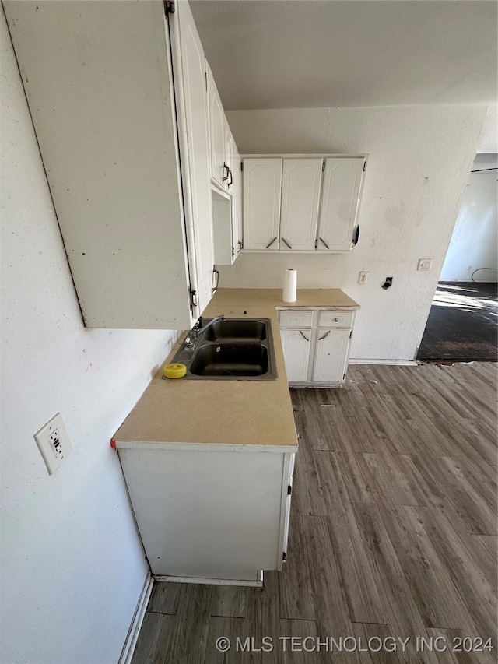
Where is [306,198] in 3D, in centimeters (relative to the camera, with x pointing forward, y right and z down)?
(226, 49, -113)

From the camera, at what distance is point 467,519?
4.97 feet

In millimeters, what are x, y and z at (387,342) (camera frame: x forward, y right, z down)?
(3010, 1567, 114)

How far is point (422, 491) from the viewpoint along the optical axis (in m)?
1.67

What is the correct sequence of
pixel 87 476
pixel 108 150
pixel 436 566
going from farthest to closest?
pixel 436 566 > pixel 87 476 > pixel 108 150

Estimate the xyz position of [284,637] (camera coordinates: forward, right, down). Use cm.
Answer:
(109, 14, 125)

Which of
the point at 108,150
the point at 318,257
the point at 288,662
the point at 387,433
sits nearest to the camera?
the point at 108,150

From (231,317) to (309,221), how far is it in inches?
44.3

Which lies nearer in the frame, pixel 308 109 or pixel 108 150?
pixel 108 150

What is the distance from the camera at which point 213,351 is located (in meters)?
1.71

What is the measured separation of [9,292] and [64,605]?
803mm

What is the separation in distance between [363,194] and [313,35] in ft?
4.62

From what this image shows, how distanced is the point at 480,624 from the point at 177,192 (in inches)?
79.4

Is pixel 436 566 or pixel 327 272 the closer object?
pixel 436 566

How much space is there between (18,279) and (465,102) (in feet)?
10.7

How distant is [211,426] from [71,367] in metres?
0.51

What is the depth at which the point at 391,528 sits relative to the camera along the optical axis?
1.46 m

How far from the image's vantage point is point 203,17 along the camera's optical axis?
1207mm

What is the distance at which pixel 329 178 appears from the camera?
2197 millimetres

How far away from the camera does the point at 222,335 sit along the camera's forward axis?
2000mm

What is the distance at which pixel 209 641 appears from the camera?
1.08 meters

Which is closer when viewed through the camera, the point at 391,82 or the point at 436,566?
the point at 436,566

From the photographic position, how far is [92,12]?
0.54 metres
